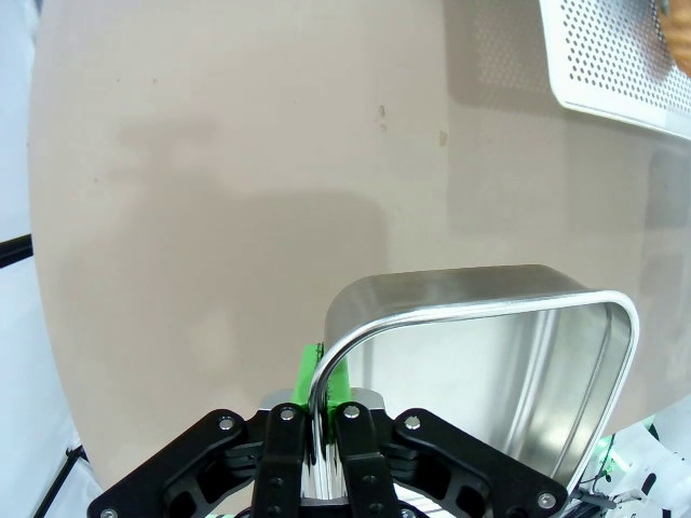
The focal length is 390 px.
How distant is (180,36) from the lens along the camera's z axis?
0.856 ft

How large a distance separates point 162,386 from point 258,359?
0.098 m

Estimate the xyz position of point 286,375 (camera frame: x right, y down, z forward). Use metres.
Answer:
(-0.054, 0.101, 0.346)

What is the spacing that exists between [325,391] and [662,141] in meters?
0.535

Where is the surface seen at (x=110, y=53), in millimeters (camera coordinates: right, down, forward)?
(-195, -176, 251)

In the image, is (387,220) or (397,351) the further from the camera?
(387,220)

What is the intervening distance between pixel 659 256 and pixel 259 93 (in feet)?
1.733

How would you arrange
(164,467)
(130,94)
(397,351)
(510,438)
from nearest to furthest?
(164,467) < (397,351) < (510,438) < (130,94)

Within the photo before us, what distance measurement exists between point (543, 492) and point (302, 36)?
327 millimetres

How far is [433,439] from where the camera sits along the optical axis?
0.095m

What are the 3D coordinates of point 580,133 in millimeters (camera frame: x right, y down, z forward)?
(249, -139, 348)

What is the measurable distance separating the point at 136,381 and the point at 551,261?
430 mm

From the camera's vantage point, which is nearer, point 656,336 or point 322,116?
point 322,116

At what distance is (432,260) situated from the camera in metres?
0.347

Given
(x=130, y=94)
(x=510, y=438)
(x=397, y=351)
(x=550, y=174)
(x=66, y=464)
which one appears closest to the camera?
(x=397, y=351)

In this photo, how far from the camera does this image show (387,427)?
10.4cm

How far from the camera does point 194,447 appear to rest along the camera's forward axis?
0.298ft

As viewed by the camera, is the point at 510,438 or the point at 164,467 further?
the point at 510,438

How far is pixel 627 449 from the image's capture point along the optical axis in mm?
644

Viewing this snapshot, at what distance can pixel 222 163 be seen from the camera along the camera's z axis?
0.294m

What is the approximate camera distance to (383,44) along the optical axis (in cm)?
29.4

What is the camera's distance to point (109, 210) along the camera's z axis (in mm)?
283

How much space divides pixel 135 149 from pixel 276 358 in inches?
8.57
